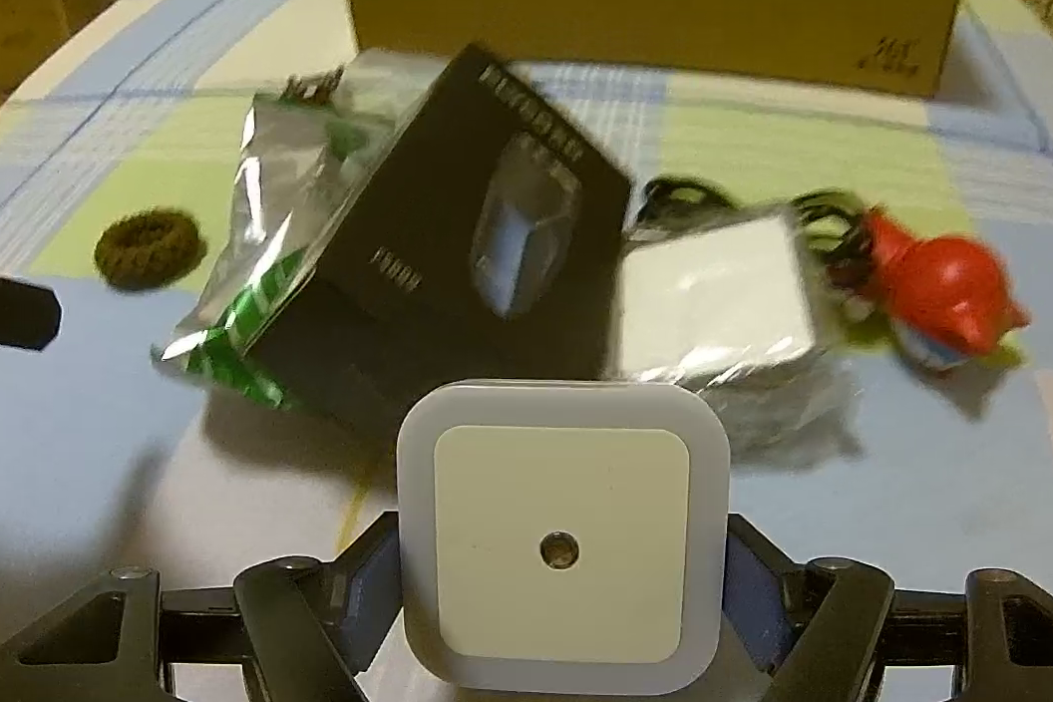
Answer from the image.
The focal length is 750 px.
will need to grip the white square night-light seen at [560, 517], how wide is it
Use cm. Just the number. 5.2
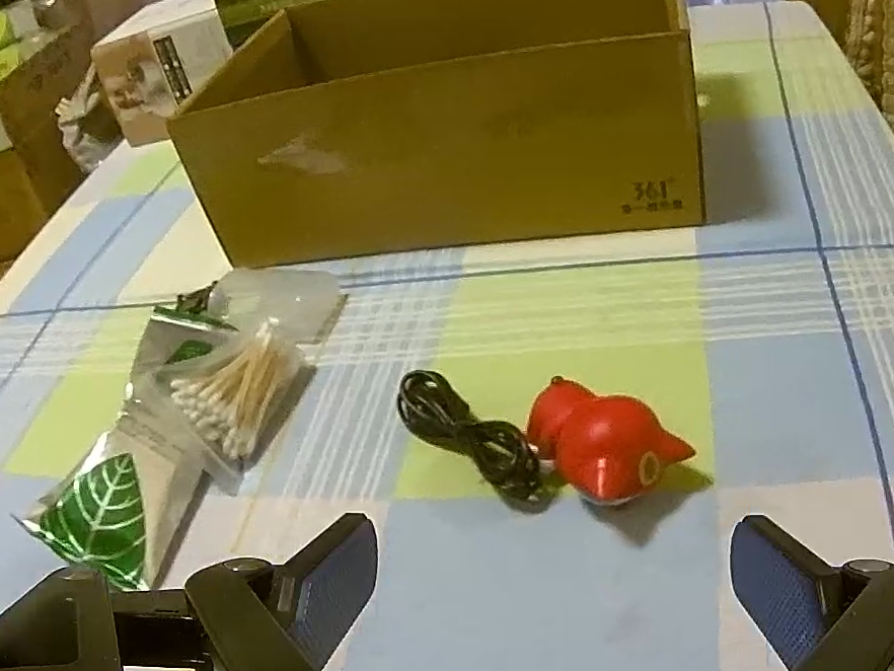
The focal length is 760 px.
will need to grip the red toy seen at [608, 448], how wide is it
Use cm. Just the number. 4.4
